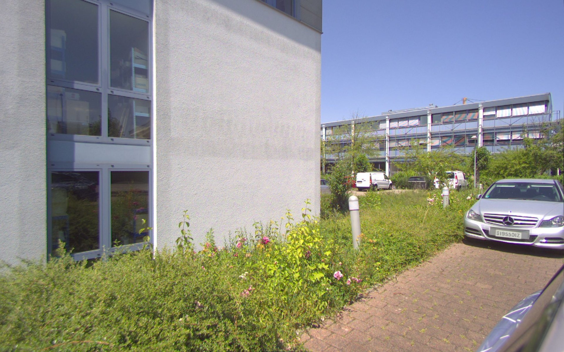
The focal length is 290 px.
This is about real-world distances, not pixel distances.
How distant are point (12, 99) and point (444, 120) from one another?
4418cm

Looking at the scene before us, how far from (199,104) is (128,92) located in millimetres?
1554

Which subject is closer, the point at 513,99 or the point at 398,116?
the point at 513,99

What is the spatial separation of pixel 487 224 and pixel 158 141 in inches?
285

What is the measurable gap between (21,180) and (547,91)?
44.2 metres

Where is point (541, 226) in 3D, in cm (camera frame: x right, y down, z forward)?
(495, 98, 548)

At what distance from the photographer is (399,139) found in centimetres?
4389

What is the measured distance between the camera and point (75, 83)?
5576mm

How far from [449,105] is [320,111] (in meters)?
36.2

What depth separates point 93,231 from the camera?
997 cm

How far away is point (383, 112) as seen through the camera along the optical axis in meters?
53.2

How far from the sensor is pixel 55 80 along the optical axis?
538cm

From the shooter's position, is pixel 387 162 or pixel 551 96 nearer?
pixel 551 96

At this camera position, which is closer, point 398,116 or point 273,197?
point 273,197

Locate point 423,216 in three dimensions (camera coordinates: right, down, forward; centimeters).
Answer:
(351, 102, 704)

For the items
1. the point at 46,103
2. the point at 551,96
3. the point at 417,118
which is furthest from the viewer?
the point at 417,118

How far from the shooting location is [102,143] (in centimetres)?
590

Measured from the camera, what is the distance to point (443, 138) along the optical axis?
3970cm

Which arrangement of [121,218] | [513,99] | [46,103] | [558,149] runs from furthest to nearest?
1. [513,99]
2. [558,149]
3. [121,218]
4. [46,103]

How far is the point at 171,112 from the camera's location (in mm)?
6656

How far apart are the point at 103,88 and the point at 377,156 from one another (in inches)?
1761

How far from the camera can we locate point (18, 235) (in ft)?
16.1

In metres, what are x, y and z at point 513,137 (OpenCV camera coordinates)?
(27.80, -4.02, 34.38)
